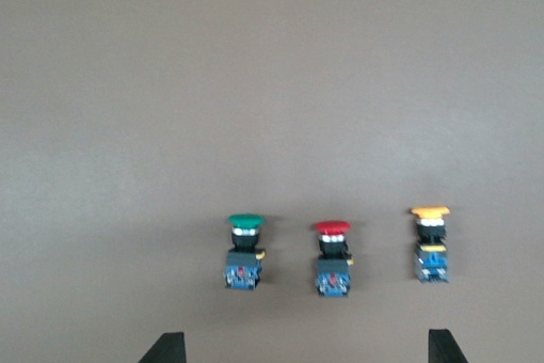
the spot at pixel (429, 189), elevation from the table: 0.0 centimetres
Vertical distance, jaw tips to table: 29.9 centimetres
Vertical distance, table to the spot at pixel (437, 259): 3.1 centimetres
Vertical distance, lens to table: 46.1 centimetres
